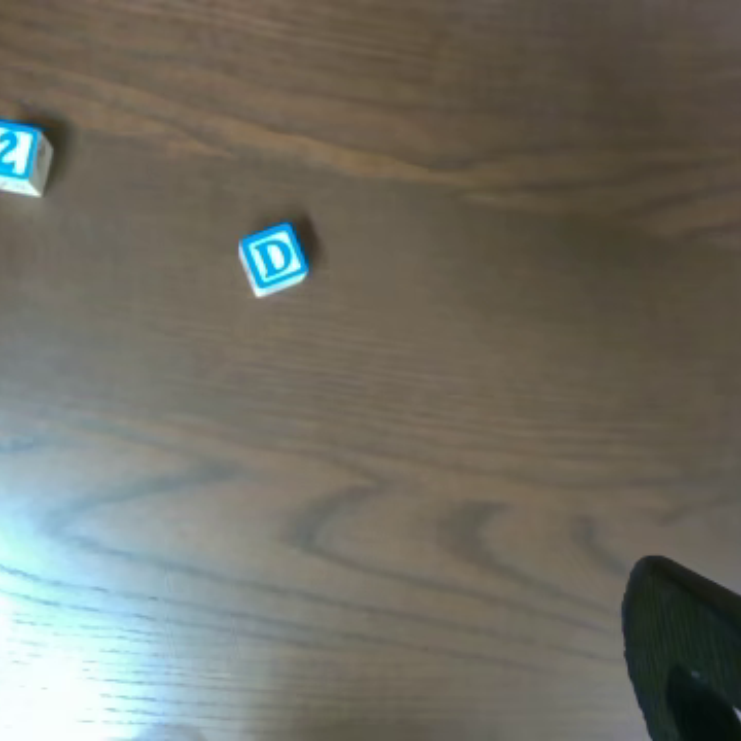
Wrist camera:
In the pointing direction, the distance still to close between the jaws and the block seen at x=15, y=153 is two hundred ninety-four millimetres.
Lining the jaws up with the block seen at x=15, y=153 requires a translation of one hundred forty-eight millimetres left and twenty-eight millimetres up.
